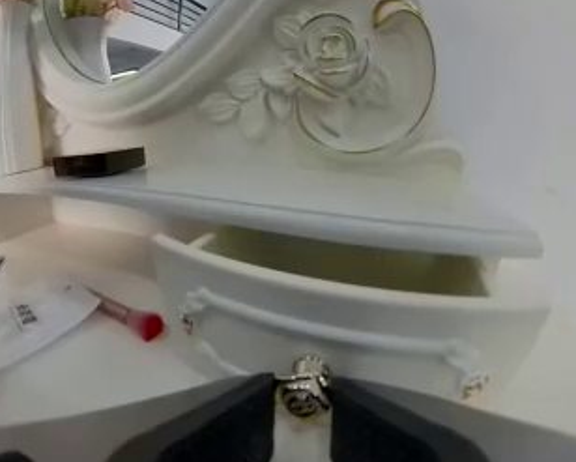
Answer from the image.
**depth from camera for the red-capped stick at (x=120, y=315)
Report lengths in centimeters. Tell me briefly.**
Roughly 18.0 centimetres from the viewpoint.

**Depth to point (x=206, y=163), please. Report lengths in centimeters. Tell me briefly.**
Point (x=206, y=163) sits about 28.4 centimetres away.

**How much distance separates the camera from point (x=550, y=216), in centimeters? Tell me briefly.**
That's 20.2 centimetres.

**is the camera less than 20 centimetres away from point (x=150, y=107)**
No

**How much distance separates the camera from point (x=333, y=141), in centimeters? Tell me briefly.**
I'd estimate 23.3 centimetres.

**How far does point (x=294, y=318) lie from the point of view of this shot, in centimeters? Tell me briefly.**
Maybe 11.1 centimetres.

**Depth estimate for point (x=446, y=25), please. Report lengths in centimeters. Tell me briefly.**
18.2 centimetres.

